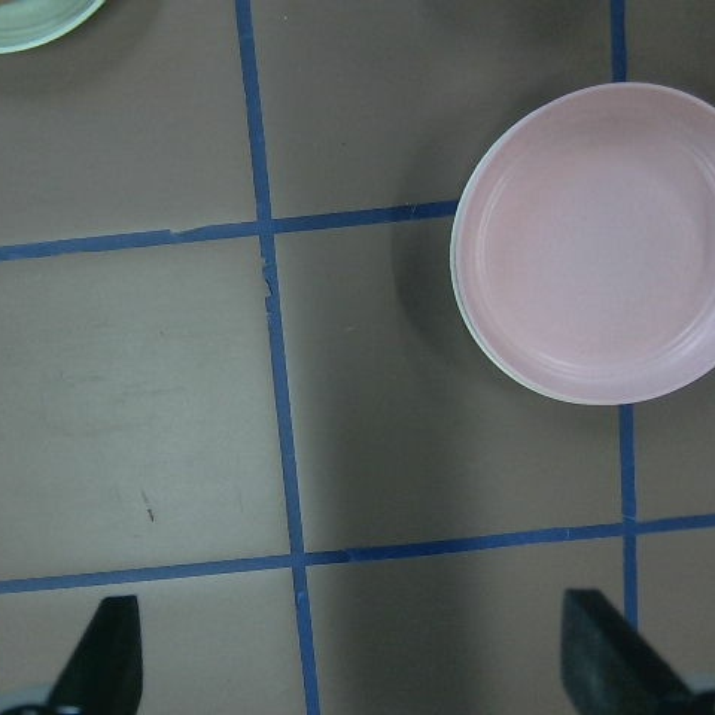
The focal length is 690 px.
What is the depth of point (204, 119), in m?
0.459
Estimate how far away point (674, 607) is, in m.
0.510
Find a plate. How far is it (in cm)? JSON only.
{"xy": [608, 234], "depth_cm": 46.5}
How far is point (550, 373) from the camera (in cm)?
47.0
